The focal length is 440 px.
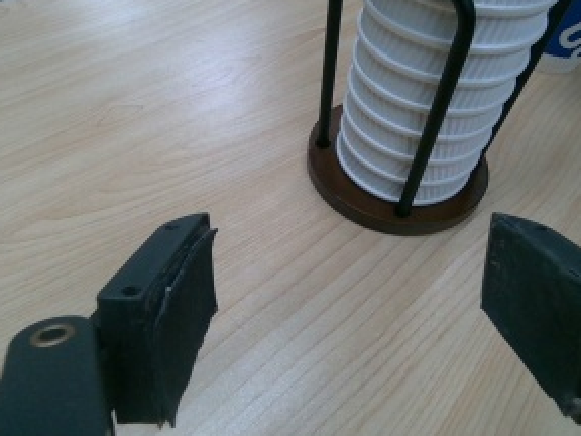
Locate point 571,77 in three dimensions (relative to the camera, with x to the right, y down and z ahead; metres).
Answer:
(0.228, -0.113, 0.345)

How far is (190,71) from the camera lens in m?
0.315

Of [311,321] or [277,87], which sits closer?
[311,321]

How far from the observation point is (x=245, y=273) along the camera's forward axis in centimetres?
21.5

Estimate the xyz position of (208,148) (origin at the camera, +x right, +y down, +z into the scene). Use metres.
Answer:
(-0.049, -0.042, 0.267)

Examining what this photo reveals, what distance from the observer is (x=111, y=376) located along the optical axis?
7.1cm

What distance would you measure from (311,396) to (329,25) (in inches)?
6.46

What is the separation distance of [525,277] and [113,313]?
0.075 meters

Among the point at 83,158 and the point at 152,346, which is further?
the point at 83,158

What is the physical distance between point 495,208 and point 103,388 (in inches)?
9.51

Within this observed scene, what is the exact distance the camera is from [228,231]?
230 mm

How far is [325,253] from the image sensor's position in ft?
0.737

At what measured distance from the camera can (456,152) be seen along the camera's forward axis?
0.206 meters

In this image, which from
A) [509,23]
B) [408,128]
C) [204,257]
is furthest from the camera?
[408,128]

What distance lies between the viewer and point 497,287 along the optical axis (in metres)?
0.095

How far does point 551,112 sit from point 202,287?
316 mm

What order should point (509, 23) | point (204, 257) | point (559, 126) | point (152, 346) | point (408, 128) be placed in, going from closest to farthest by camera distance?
1. point (152, 346)
2. point (204, 257)
3. point (509, 23)
4. point (408, 128)
5. point (559, 126)

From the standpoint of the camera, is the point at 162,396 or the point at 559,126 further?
the point at 559,126

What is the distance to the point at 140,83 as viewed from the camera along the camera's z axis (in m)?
0.303

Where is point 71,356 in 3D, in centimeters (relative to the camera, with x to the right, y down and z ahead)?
(-3.1, 2.0, 6.3)

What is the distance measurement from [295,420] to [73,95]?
0.808ft

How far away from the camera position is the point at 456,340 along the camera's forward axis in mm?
198

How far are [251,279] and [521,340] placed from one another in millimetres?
143
